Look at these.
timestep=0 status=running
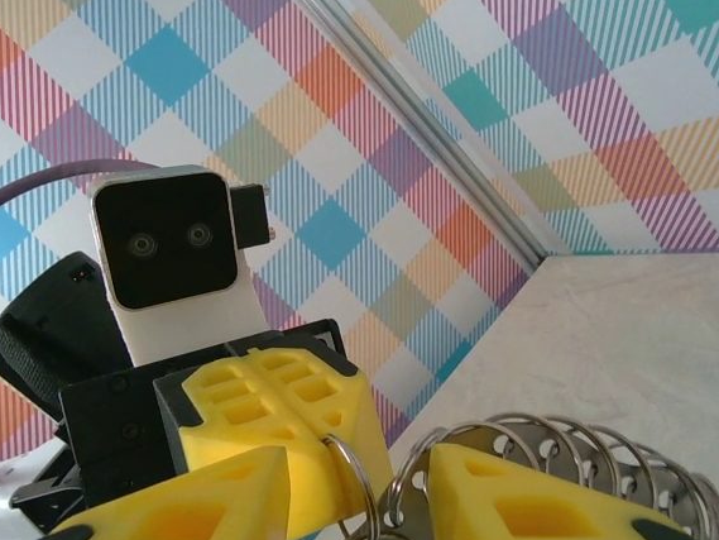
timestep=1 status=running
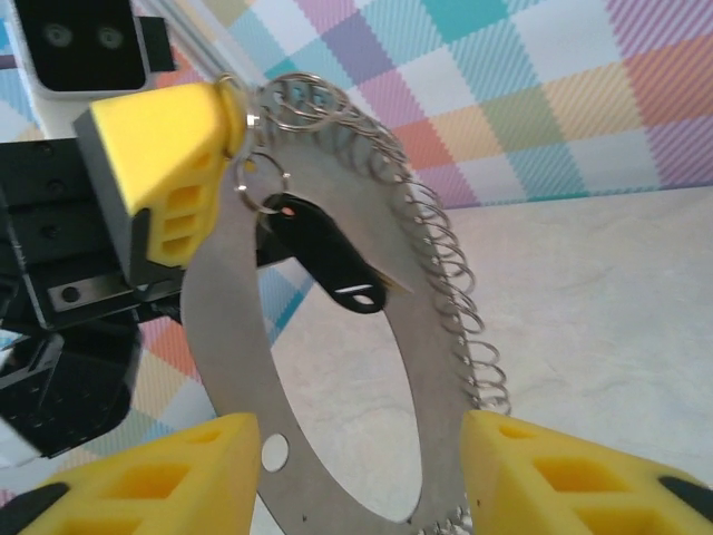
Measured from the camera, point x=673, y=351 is 39.5 centimeters away.
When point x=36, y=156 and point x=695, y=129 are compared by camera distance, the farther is point x=695, y=129.
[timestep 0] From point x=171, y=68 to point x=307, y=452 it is 76.2 centimeters.
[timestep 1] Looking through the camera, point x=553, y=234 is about 57.7 centimeters away.
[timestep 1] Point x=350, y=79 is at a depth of 66.8 centimeters.
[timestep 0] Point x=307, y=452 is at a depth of 10.2 centimeters.
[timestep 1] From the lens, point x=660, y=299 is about 43.4 centimeters away.
